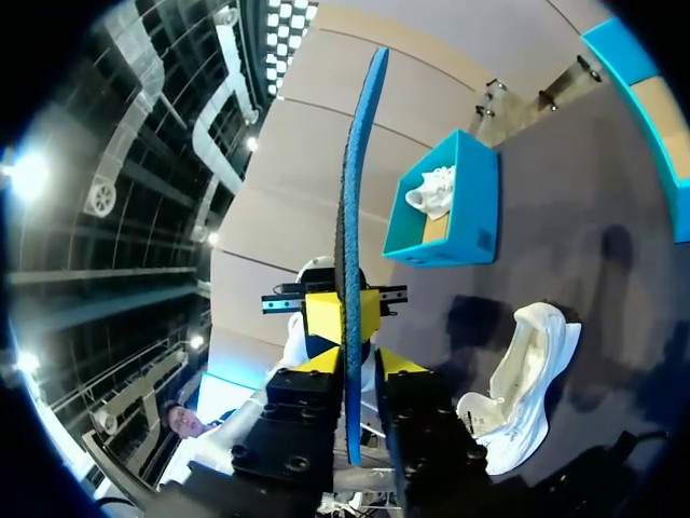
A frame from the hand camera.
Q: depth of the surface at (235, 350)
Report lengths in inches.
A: 70.4 inches.
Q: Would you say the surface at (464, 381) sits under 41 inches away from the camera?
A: Yes.
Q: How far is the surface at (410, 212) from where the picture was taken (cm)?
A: 79.3 centimetres.
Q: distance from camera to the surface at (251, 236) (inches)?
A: 63.4 inches.
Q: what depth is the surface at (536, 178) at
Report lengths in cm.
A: 34.6 centimetres.
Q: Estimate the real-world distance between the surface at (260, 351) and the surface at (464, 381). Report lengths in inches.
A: 75.8 inches.
